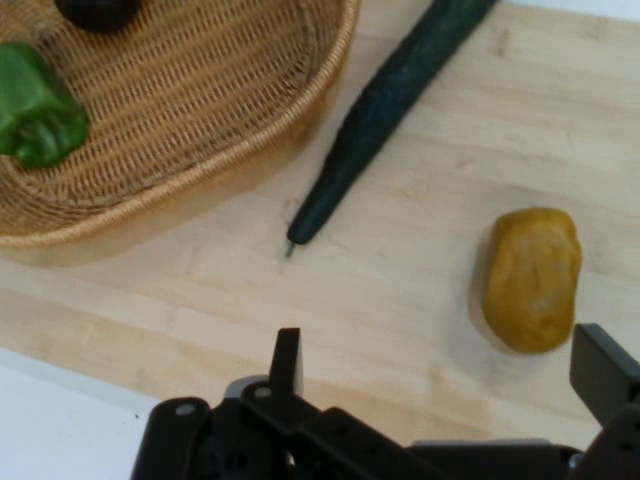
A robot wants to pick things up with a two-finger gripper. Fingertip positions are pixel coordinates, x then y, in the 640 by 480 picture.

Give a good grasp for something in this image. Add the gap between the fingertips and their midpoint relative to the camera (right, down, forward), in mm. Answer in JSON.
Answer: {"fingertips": [[466, 273], [591, 290]], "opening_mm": 77, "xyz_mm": [134, 28, 394]}

